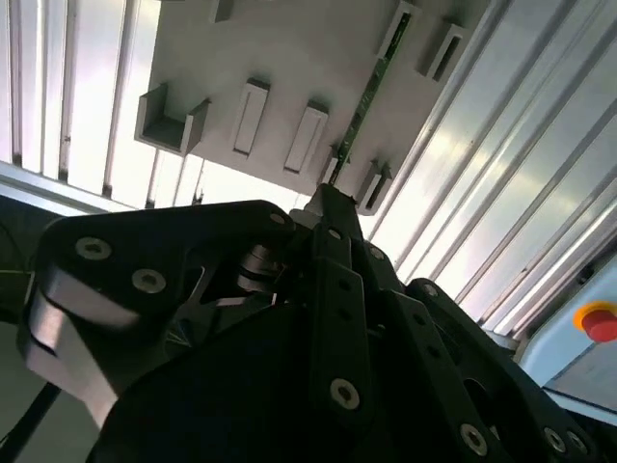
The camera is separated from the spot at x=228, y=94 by 29 centimeters.
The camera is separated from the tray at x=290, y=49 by 27 centimeters.
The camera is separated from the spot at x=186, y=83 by 29 centimeters.
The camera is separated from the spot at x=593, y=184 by 32 centimeters.
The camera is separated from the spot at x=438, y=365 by 8 centimeters.
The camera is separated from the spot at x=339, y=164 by 29 centimeters.
